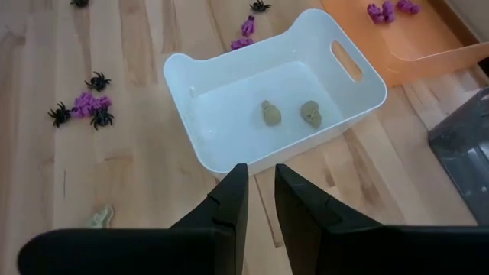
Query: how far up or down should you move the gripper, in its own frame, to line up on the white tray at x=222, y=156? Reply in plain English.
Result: It's 6.9 centimetres down.
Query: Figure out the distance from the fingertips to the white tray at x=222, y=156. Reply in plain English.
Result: approx 18.4 centimetres
